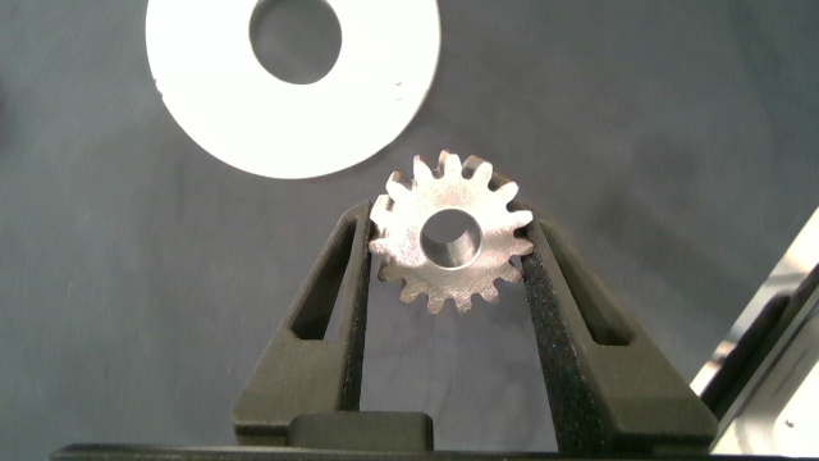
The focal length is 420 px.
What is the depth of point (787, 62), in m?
0.222
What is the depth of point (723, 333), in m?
0.230
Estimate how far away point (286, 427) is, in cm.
6.3
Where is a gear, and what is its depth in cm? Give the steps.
Pixel: (453, 269)
Endpoints: (451, 154), (451, 297)
Span in the image = 297 - 154 = 143 px
Actual span: about 3.7 cm
Distance = focal length * actual span / span in the image = 420 * 3.7 / 143 = 10.9 cm
